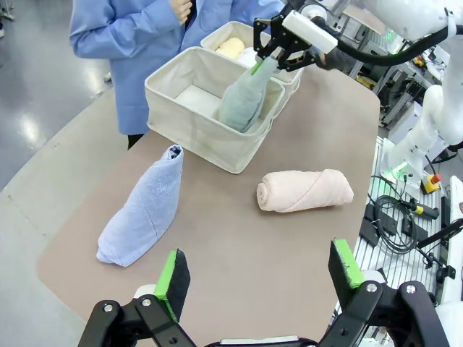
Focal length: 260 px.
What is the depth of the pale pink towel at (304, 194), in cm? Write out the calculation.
Physical span ≈ 8.4 cm
Edge pixels: (302, 172), (306, 209)
Span in pixels = √((306 − 302)² + (209 − 172)²) = 37 px
Depth = focal length × physical span ÷ span in pixels = 260 × 8.4 ÷ 37 = 59.0 cm
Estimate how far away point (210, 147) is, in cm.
58.6
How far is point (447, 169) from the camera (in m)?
2.243
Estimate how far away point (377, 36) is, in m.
1.871
